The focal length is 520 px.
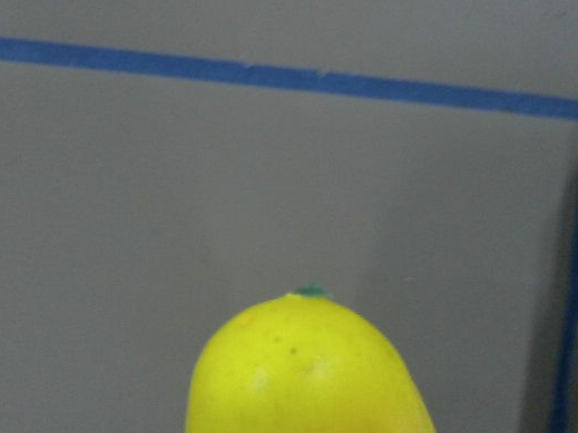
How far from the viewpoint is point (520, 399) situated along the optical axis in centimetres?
23.3

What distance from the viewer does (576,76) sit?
239mm

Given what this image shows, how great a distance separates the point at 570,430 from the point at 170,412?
7.03 inches

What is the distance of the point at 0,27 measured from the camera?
0.214 meters

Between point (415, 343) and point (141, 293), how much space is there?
4.77 inches

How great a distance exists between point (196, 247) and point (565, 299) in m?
0.166

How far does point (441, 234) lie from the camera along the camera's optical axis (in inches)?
9.11

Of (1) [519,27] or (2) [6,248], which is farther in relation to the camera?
(1) [519,27]

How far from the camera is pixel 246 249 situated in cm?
22.2

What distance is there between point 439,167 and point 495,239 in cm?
4.1

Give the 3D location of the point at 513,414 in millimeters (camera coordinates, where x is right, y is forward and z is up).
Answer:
(100, 232, -89)

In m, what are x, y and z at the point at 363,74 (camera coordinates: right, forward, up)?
(0.033, 0.230, 0.063)

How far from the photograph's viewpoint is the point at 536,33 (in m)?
0.237

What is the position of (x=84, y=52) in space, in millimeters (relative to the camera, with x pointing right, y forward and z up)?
(-87, 218, 69)

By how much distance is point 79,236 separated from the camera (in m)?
0.216

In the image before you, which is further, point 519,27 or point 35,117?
point 519,27

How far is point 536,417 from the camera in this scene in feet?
0.765

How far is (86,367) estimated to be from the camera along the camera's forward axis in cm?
21.5

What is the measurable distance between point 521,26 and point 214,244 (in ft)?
0.552

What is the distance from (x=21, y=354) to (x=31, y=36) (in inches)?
5.26
